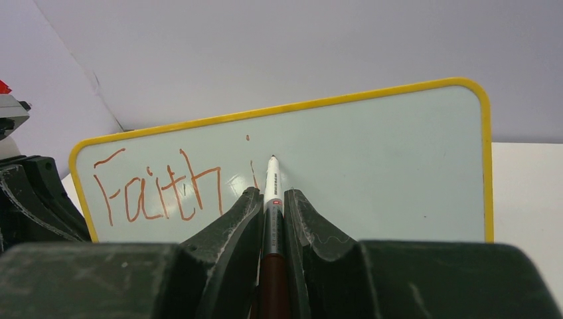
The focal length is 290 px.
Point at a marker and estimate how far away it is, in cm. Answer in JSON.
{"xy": [274, 292], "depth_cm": 8.7}
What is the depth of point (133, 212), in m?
0.26
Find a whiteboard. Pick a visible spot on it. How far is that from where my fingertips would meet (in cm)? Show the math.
Where the fingertips would meet: at (273, 194), depth ~ 14.9 cm
Whiteboard: at (382, 151), depth ~ 21.9 cm
Forward = object depth - fingertip depth = 21.9 - 14.9 = 7.0 cm
Right of the fingertips ~ 8.1 cm
Down from the fingertips ~ -2.4 cm
Distance = sqrt(forward**2 + right**2 + down**2) = sqrt(7.0**2 + 8.1**2 + (-2.4)**2) = 11.0 cm
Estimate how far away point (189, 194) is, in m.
0.25
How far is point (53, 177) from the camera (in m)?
0.28
